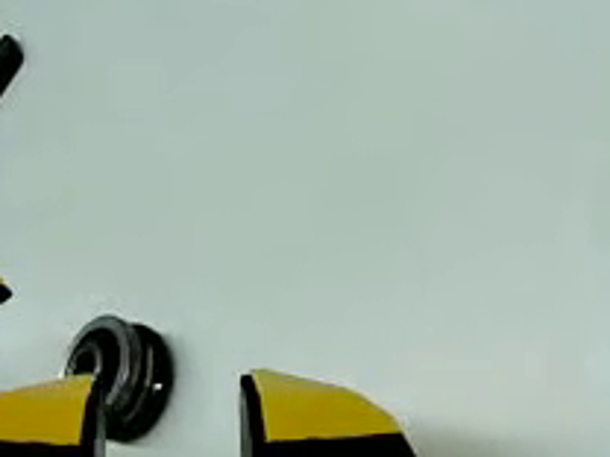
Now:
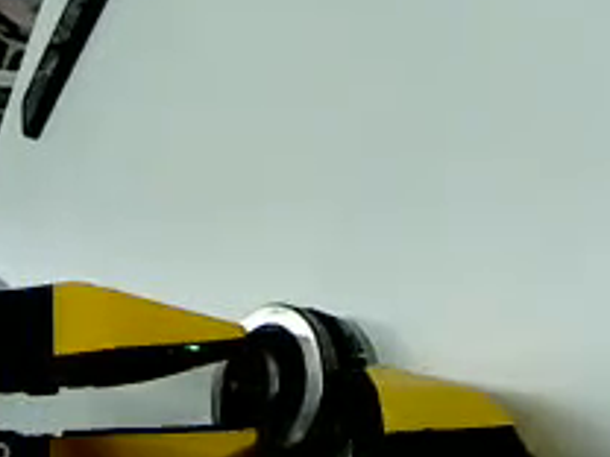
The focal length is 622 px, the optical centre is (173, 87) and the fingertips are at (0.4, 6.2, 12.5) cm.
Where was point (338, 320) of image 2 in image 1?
[157, 328]
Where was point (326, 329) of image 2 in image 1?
[147, 331]
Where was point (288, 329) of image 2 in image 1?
[121, 327]
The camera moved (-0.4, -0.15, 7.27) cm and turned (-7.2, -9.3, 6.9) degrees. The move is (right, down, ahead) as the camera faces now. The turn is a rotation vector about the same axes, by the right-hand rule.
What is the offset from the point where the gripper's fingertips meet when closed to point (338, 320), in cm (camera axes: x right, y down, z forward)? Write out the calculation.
In image 1: (157, 328)
Lens distortion: large, but it mostly cancels out here
Corrected for the turn = (157, 328) rotated by (7.2, 9.3, -6.9) degrees = (281, 238)
Parallax in y = 238 - 320 = -82 px
Pixels from centre = 238 - 87 = 151 px
Depth = (focal length * move down - pixels from centre * move ahead) / parallax = (622 * (-0.15) - 151 * 7.27) / (-82) = (-93.3 - 1097.77) / (-82) = -1191.07 / (-82) = 14.5 cm
Right of the camera ≈ 4.2 cm
Down from the camera ≈ 5.9 cm
Offset = (right, down, depth) - fingertips = (4.2, 5.9, 14.5) - (0.4, 6.2, 12.5) = (3.8, -0.3, 2.0) cm
Between the fingers? no
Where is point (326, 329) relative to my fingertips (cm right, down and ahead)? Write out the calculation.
In image 1: (147, 331)
Lens distortion: large, but it mostly cancels out here
Corrected for the turn = (147, 331) rotated by (7.2, 9.3, -6.9) degrees = (271, 242)
Parallax in y = 242 - 329 = -87 px
Pixels from centre = 242 - 87 = 155 px
Depth = (focal length * move down - pixels from centre * move ahead) / parallax = (622 * (-0.15) - 155 * 7.27) / (-87) = (-93.3 - 1126.85) / (-87) = -1220.15 / (-87) = 14.0 cm
Right of the camera ≈ 3.7 cm
Down from the camera ≈ 5.9 cm
Offset = (right, down, depth) - fingertips = (3.7, 5.9, 14.0) - (0.4, 6.2, 12.5) = (3.3, -0.3, 1.5) cm
Between the fingers? maybe
